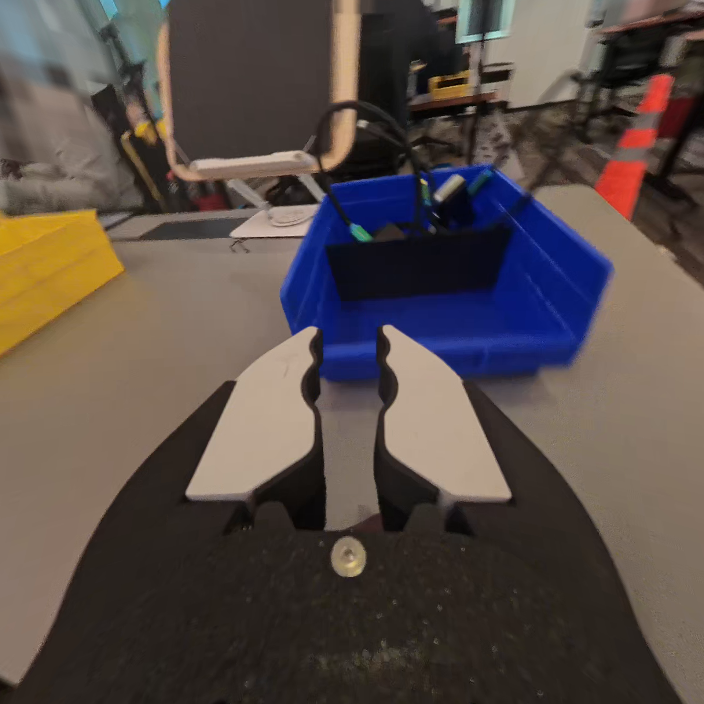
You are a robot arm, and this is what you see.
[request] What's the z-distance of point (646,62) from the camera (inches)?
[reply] 117.9in
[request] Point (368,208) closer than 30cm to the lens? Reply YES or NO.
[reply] NO
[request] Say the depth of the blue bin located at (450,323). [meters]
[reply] 0.313m
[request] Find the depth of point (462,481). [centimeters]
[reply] 6.5cm
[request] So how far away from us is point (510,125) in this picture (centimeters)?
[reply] 437.8cm
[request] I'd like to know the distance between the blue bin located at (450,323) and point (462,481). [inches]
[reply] 10.5in
